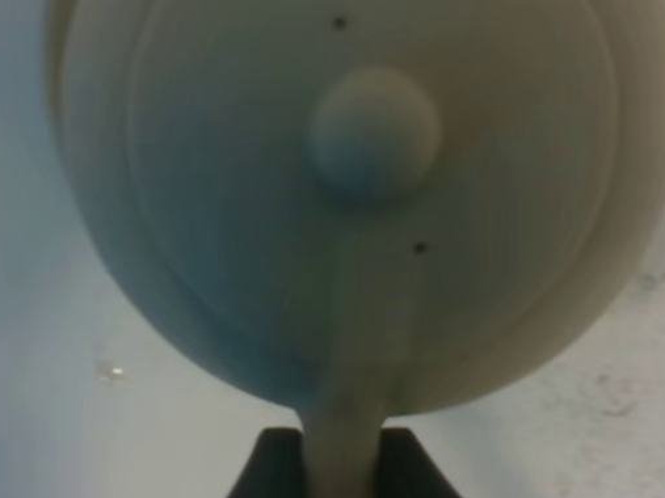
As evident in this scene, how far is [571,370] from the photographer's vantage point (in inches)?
7.23

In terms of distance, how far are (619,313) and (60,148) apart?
12.5 cm

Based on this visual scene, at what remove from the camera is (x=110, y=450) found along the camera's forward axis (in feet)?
0.61

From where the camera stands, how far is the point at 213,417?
183 millimetres

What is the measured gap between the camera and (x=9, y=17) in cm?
15.7

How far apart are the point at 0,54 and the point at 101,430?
8.6 centimetres

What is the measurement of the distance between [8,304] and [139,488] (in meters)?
0.05

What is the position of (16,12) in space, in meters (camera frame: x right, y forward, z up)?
(-0.062, 0.156, 0.047)

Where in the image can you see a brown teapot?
[367,199]

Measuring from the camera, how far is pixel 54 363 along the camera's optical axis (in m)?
0.18

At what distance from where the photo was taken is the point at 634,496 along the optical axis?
0.19 meters

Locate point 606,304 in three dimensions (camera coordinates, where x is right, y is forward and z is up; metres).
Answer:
(0.059, 0.176, -0.012)

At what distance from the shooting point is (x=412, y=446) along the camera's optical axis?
0.10 m

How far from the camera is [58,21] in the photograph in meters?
0.15

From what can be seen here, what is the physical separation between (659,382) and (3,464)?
0.497ft
